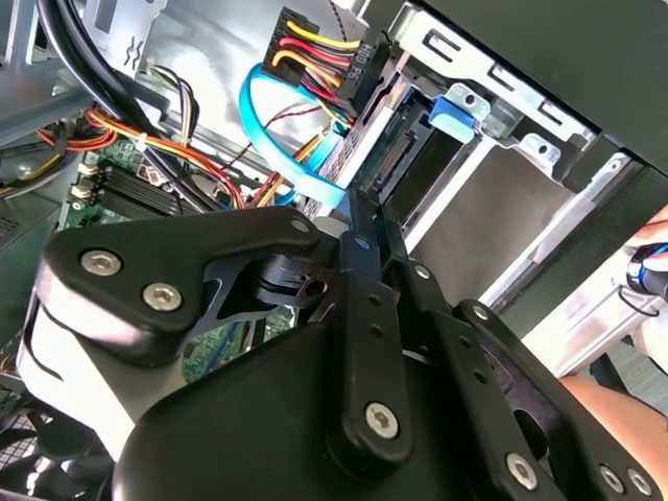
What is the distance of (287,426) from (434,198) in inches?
5.04

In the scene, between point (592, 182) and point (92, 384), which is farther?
point (592, 182)

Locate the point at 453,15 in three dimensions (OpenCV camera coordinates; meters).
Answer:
(0.035, -0.068, 0.120)

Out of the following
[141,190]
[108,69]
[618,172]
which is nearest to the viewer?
[618,172]

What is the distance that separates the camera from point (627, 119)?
0.135 m

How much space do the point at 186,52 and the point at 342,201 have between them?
0.201m

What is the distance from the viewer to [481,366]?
0.288ft

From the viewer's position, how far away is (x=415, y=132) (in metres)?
0.159

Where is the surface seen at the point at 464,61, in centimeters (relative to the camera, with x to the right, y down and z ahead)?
(4.2, -5.9, 13.0)

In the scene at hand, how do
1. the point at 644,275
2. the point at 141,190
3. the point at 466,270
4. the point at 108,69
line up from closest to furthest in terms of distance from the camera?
1. the point at 108,69
2. the point at 466,270
3. the point at 141,190
4. the point at 644,275

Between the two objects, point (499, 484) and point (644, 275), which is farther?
point (644, 275)

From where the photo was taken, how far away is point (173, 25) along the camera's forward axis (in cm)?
27.4

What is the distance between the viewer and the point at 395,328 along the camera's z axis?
0.288ft

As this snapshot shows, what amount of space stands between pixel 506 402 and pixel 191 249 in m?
0.070

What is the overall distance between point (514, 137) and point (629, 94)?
1.45 inches

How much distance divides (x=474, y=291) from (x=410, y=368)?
120 mm

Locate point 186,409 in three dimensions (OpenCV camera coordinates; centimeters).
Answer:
(-2.2, 2.4, 6.1)

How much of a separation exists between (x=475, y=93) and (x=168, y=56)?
0.230 m

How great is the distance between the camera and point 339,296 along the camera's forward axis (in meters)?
0.096

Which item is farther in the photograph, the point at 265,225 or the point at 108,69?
the point at 108,69

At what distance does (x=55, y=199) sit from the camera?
0.333 m

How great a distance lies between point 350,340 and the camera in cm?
7.8

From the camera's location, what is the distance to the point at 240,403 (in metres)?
0.066
